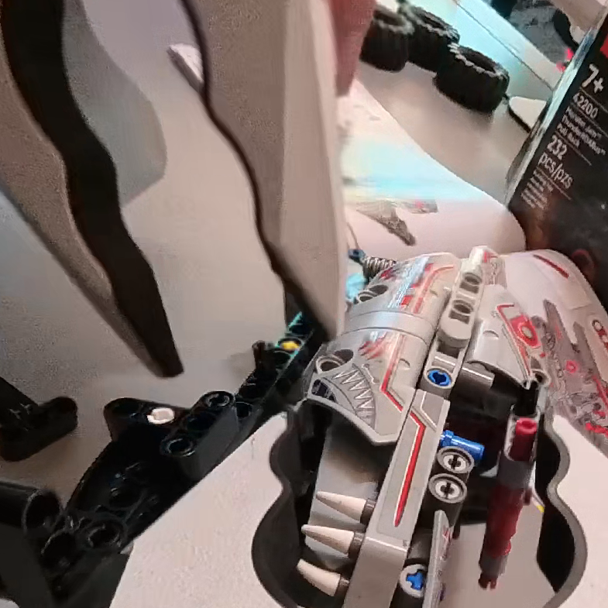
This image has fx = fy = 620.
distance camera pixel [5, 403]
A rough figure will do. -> 19 cm.
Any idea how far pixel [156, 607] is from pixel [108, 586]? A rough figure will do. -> 1 cm.
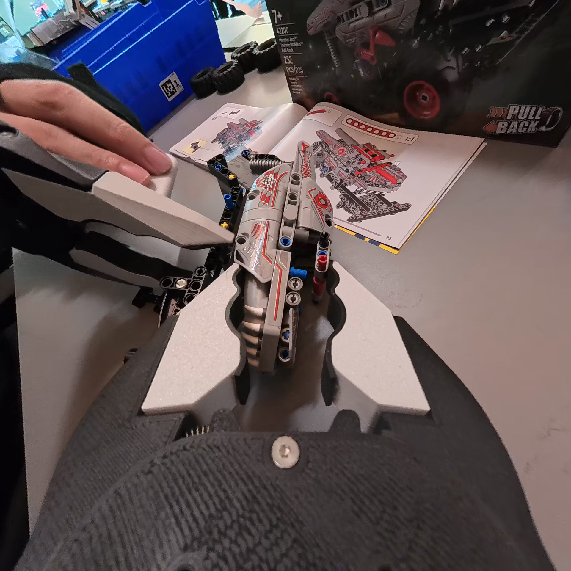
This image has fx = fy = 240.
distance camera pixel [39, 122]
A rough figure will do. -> 13 cm.
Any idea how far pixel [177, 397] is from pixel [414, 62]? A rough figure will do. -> 27 cm.
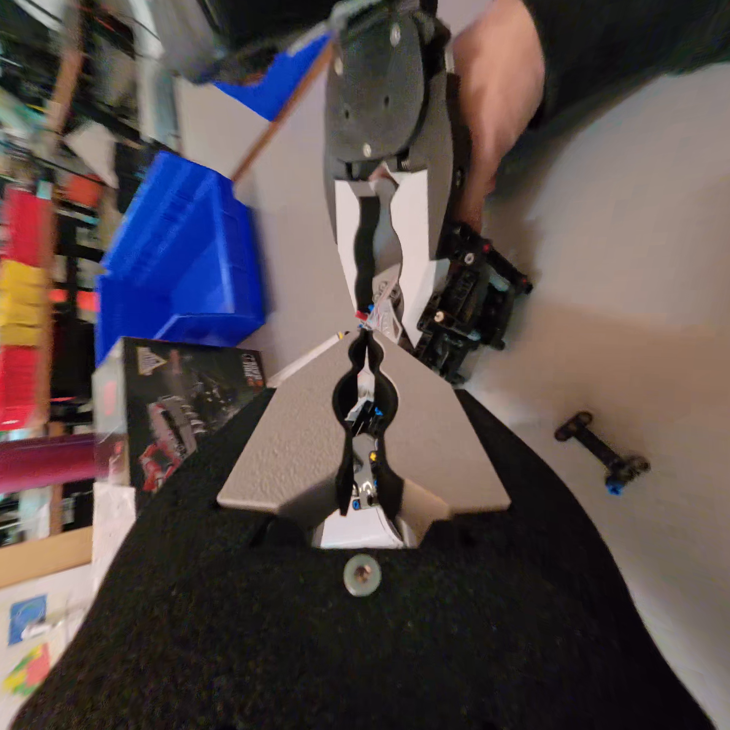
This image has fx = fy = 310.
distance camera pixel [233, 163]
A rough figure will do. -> 46 cm.
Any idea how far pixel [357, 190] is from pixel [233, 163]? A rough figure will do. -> 39 cm.
